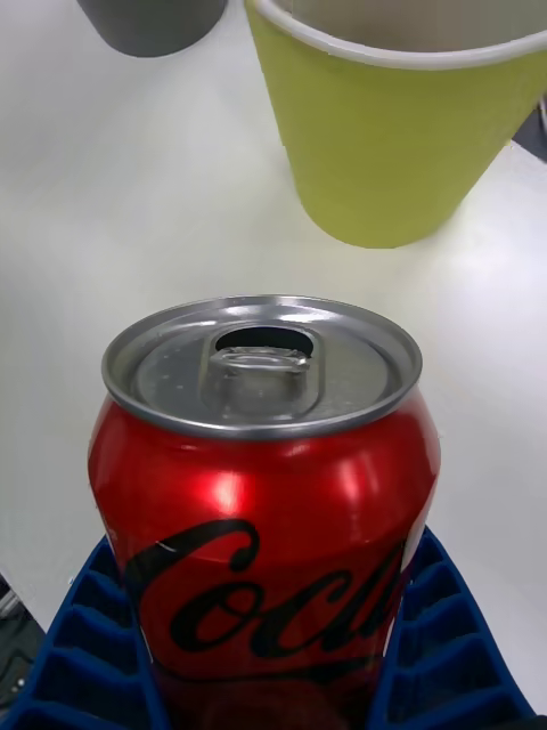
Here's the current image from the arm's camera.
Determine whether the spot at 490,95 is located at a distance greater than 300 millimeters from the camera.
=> no
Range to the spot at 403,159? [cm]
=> 24.9 centimeters
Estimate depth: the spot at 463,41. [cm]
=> 34.6 centimeters
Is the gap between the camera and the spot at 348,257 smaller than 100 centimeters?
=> yes
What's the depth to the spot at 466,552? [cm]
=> 35.1 centimeters
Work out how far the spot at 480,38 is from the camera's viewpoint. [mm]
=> 335 millimeters
